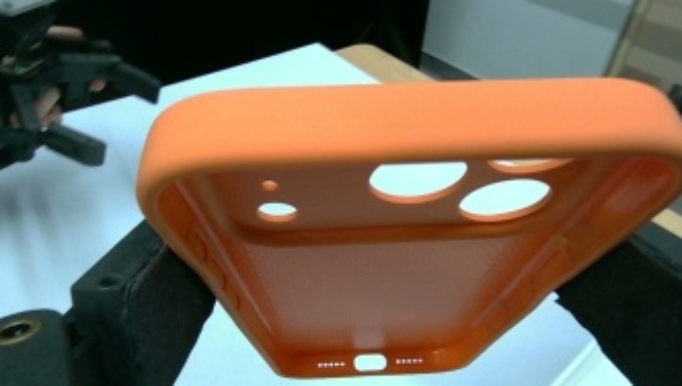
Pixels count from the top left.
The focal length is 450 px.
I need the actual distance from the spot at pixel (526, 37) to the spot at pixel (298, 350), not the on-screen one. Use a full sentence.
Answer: A string stretched from the spot at pixel (526, 37) to the spot at pixel (298, 350) would measure 1.585 m.
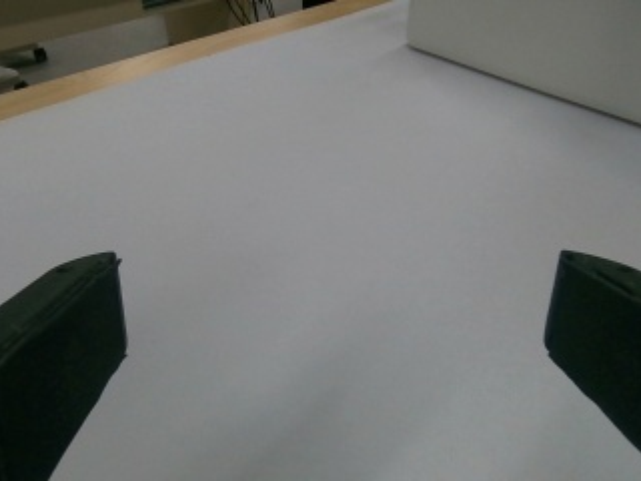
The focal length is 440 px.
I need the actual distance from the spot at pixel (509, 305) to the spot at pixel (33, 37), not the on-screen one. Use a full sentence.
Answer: A string stretched from the spot at pixel (509, 305) to the spot at pixel (33, 37) would measure 1.422 m.
